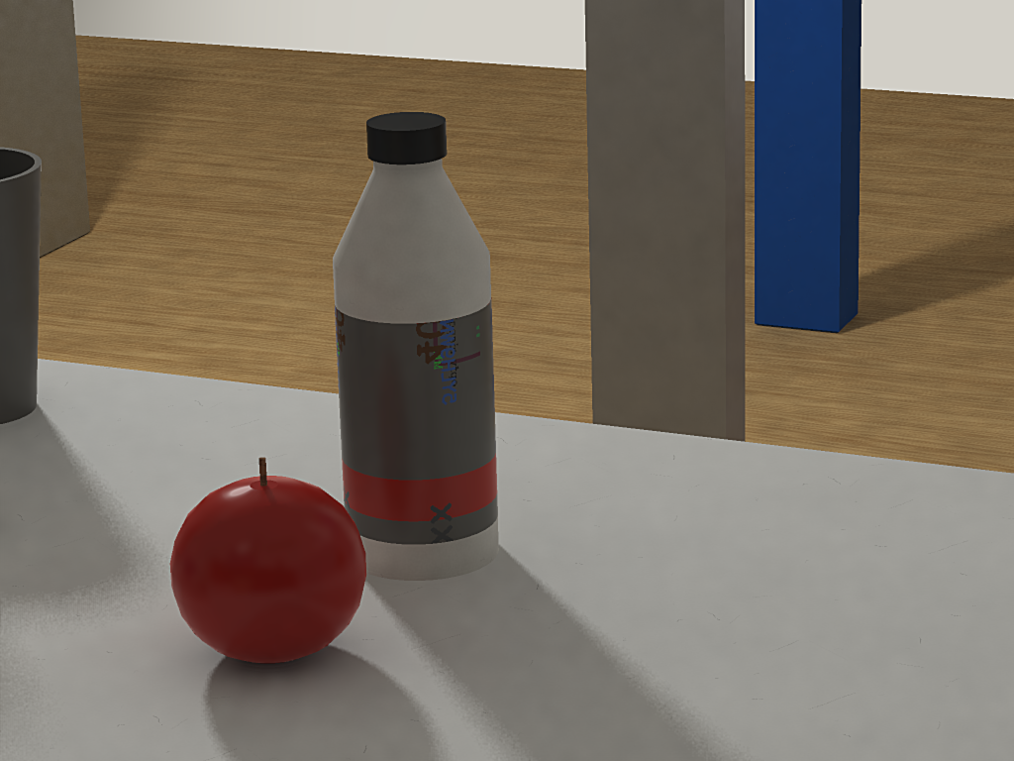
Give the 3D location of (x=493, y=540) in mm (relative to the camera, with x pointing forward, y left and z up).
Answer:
(1151, 5, -62)

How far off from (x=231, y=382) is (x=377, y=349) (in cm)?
27.1

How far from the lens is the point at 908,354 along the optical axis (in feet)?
13.87

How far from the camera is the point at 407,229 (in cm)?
109.9

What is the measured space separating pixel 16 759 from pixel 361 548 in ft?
0.48

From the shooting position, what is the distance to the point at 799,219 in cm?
429.2

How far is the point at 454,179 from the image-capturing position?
17.129 ft

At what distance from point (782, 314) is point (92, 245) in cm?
122.4

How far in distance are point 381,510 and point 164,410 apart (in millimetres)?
232

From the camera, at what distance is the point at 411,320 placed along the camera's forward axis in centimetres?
110.1

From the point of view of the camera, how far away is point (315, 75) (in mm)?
6039

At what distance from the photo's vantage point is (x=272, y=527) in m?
1.03

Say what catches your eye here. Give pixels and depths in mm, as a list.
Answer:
- bottle [416,363]: 1107 mm

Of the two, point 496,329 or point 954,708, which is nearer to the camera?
point 954,708

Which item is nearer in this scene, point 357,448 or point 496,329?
point 357,448

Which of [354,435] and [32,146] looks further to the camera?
[32,146]

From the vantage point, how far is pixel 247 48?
631.1 centimetres

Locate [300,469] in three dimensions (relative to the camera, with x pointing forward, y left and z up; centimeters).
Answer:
(125.6, 8.8, -3.8)
